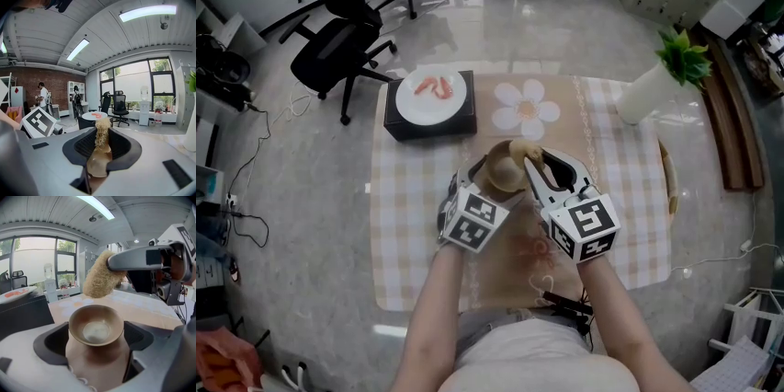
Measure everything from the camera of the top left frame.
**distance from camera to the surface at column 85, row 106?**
Around 358 centimeters.

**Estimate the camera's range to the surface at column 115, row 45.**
Around 165 centimeters.

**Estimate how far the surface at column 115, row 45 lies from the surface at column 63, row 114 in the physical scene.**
Around 394 centimeters.

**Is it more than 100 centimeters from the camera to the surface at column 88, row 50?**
Yes.

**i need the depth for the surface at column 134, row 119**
Around 190 centimeters.

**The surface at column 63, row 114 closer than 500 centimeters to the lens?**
Yes.

